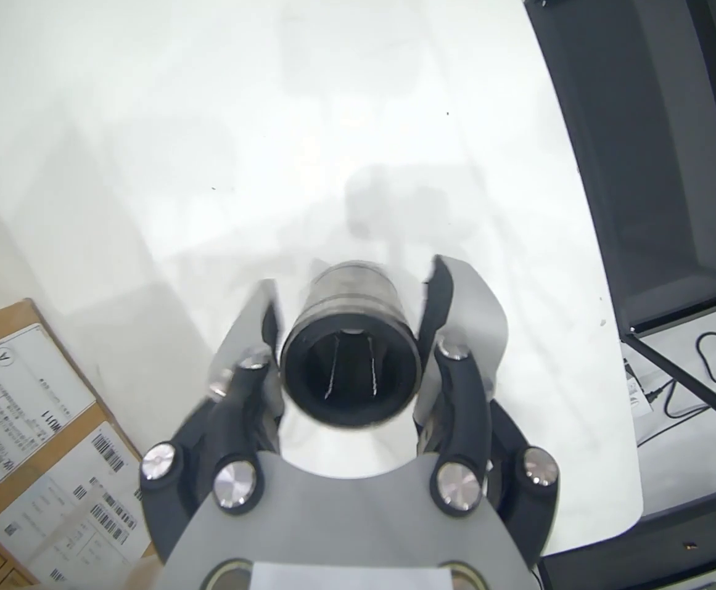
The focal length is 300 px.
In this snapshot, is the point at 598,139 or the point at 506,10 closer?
the point at 506,10

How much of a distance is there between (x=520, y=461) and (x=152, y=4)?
249mm

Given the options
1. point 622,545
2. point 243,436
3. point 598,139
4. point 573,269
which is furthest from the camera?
point 622,545

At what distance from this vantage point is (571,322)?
16.6 centimetres

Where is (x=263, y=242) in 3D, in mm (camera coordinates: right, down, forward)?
(-56, -30, 172)

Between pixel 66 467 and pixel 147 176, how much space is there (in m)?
0.209

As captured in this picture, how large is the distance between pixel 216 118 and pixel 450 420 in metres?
0.177

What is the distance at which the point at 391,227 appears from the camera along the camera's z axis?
6.29 inches

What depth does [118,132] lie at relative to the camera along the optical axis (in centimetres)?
15.8

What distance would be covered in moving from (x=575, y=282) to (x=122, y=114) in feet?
0.887

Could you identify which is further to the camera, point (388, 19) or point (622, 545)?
point (622, 545)

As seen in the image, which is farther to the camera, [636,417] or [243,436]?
[636,417]

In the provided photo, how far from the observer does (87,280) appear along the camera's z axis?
0.638 ft

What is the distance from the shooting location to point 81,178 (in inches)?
6.70

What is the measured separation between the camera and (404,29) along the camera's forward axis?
12.7 cm

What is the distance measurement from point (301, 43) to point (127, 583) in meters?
0.370

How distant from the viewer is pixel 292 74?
13.9cm

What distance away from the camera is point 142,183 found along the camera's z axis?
16.7cm

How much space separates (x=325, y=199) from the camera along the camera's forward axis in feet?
0.522

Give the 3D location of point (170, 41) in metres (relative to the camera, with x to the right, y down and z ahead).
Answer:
(-0.098, -0.131, 0.139)

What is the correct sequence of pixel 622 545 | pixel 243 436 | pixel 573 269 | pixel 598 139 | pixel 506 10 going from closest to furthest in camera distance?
pixel 243 436, pixel 506 10, pixel 573 269, pixel 598 139, pixel 622 545

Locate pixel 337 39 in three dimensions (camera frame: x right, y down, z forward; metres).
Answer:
(-0.010, -0.122, 0.131)

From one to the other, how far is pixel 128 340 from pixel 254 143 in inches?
6.54
